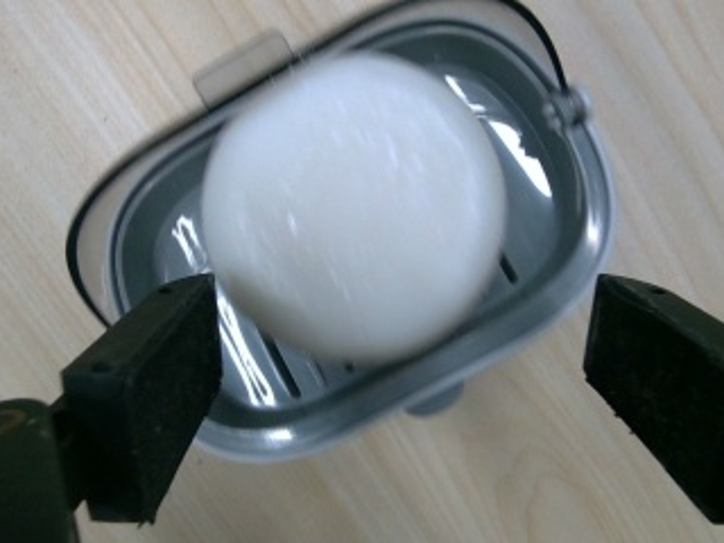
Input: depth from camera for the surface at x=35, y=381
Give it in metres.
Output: approx. 0.173 metres
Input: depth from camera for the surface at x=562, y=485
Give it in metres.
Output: approx. 0.182 metres
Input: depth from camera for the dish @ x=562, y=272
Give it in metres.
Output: approx. 0.166 metres
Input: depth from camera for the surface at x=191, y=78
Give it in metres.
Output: approx. 0.157 metres
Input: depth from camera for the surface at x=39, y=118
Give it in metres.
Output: approx. 0.158 metres
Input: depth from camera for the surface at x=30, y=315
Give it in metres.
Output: approx. 0.169 metres
